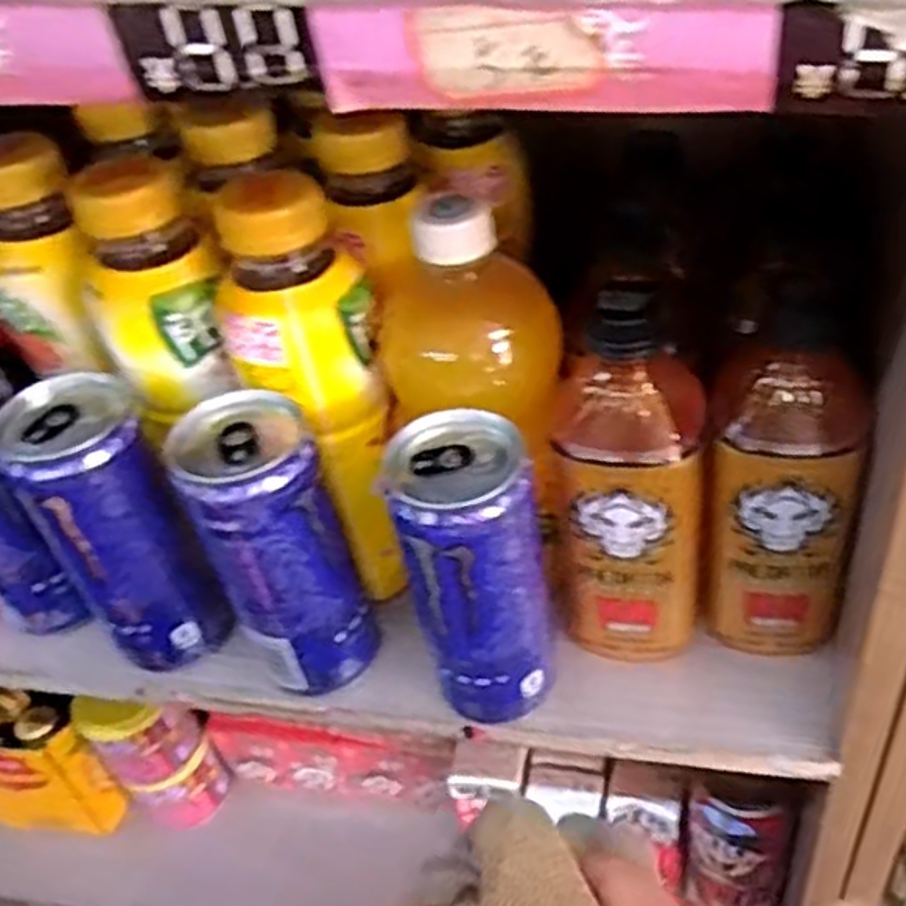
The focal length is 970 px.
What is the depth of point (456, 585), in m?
0.389
